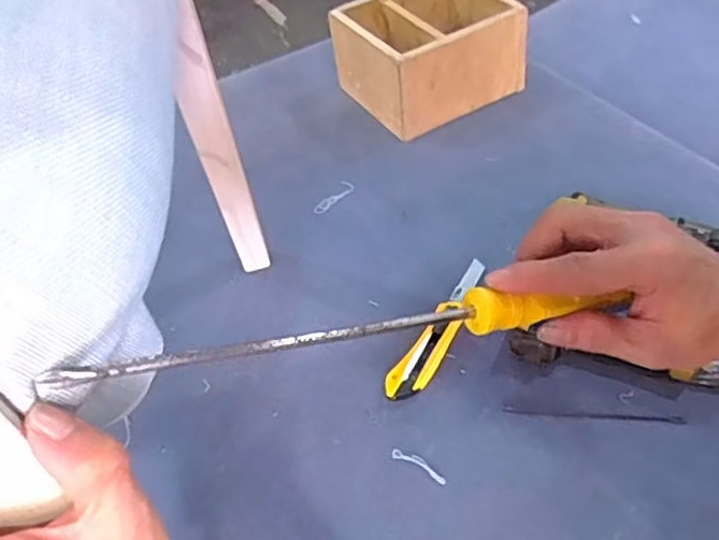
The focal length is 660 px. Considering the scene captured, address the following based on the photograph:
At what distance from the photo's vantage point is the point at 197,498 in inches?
24.22

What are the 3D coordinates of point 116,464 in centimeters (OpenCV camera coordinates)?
(-9.0, 7.2, 24.8)

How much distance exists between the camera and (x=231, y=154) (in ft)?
2.23

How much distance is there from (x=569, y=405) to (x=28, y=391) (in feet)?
1.68

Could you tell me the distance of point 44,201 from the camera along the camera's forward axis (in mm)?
246

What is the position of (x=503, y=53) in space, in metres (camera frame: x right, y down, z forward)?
(0.207, -0.311, 0.946)

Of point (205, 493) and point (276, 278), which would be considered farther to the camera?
point (276, 278)

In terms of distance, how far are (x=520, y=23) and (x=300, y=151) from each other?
0.35 meters

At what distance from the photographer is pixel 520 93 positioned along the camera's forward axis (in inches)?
39.06

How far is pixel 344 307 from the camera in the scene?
0.74 m

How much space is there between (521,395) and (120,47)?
1.597 feet

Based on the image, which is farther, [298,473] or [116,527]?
[298,473]

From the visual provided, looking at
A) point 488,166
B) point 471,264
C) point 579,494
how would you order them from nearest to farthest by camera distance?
point 579,494 < point 471,264 < point 488,166

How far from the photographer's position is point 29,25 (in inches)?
11.07

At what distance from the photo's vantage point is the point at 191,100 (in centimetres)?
62.6

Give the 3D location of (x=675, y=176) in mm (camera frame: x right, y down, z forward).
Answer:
(403, -119, 839)

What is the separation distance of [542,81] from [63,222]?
90.9 centimetres

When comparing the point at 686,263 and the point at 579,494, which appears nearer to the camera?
the point at 686,263

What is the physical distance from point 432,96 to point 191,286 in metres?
0.43

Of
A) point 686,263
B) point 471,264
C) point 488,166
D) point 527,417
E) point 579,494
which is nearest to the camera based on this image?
point 686,263

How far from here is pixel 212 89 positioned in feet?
2.04

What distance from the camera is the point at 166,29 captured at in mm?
387

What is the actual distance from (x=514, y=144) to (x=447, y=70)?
13.8cm
